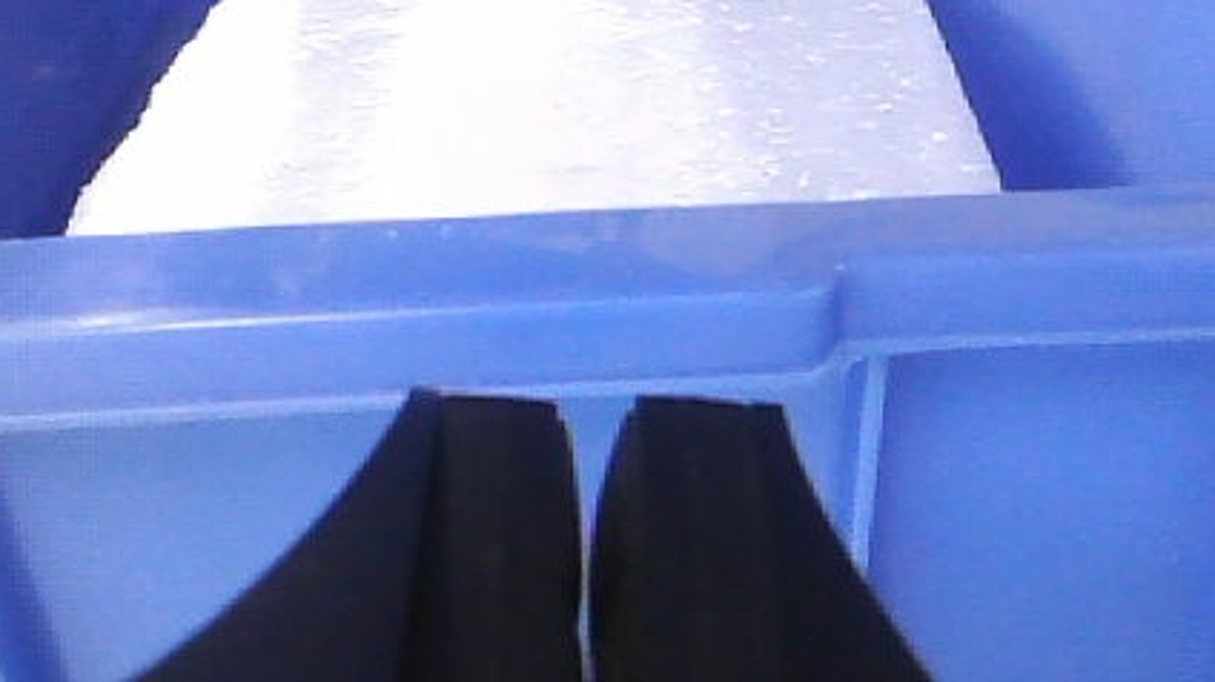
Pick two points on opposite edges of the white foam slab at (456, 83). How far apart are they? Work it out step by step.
Actual size ≈ 24.0 cm
Opposite edges: (152, 98), (948, 61)
Size in pixels = √((948 − 152)² + (98 − 61)²) = 797 px
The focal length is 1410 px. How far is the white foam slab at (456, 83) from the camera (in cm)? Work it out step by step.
Distance = focal length × actual size ÷ size in pixels = 1410 × 24.0 ÷ 797 = 42.5 cm
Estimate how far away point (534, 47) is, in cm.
45.1
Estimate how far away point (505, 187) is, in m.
0.37
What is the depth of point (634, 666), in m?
0.08
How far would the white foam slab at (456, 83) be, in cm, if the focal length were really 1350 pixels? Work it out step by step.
Distance = focal length × actual size ÷ size in pixels = 1350 × 24.0 ÷ 797 = 40.7 cm
